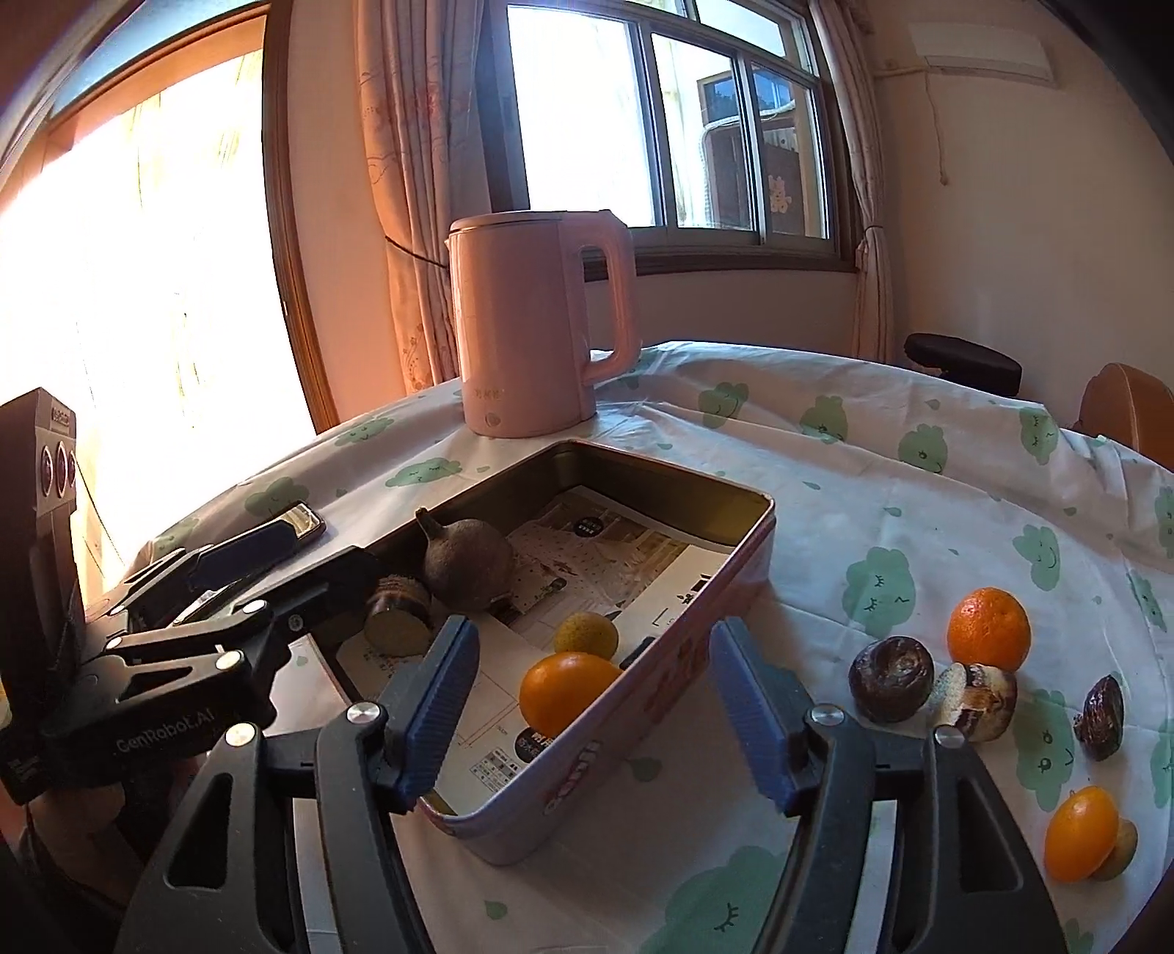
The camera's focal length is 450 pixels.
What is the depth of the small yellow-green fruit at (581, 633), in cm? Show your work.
Physical size ≈ 2.6 cm
Opposite edges: (557, 630), (618, 639)
Size in pixels = √((618 - 557)² + (639 - 630)²) = 62 px
Distance from the camera = focal length × physical size / size in pixels = 450 × 2.6 / 62 = 18.9 cm
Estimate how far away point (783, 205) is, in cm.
152.8
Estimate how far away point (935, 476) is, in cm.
27.4
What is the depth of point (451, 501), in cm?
23.9
